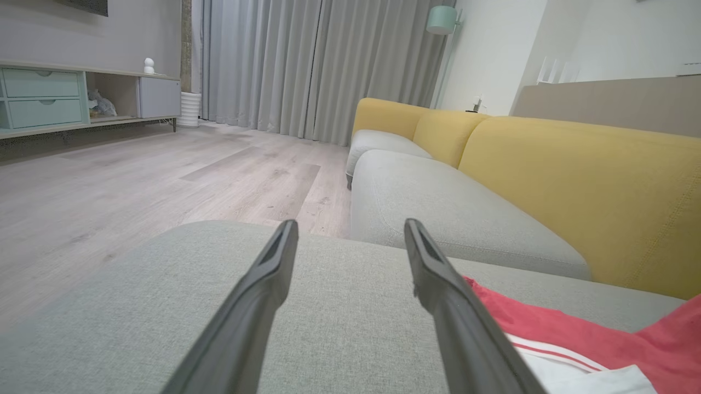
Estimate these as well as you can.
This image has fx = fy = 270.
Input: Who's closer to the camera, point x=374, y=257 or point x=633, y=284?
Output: point x=374, y=257
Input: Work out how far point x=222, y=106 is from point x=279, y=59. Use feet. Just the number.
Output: 3
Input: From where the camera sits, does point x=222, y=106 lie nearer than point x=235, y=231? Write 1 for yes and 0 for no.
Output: 0
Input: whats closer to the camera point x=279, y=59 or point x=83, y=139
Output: point x=83, y=139
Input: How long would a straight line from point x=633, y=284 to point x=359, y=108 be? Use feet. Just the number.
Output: 9
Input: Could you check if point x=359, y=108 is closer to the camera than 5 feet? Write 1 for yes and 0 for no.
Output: 0
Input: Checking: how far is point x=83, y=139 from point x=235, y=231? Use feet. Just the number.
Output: 7
